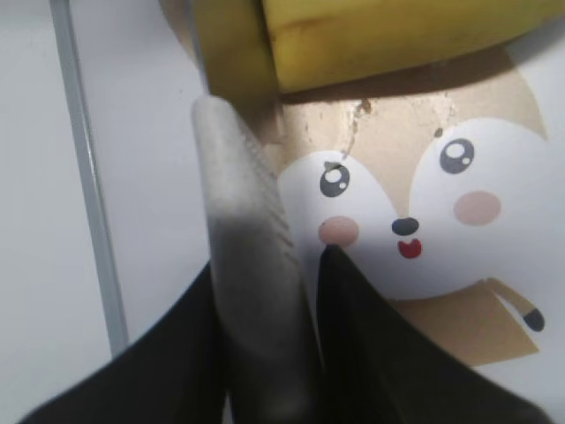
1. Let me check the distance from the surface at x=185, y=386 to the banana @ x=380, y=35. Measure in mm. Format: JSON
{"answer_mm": 91}
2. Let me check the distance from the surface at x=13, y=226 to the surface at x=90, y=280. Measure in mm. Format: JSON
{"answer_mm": 41}
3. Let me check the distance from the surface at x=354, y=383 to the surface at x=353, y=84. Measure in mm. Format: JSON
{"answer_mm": 94}
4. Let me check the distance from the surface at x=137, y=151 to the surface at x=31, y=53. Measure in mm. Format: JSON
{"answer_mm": 59}
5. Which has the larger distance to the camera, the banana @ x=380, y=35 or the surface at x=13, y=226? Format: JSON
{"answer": "surface at x=13, y=226"}
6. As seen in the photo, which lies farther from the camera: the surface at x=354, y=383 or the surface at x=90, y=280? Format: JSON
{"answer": "surface at x=90, y=280"}
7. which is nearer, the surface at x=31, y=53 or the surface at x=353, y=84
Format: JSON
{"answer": "surface at x=353, y=84"}
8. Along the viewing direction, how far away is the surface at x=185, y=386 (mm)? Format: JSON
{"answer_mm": 63}
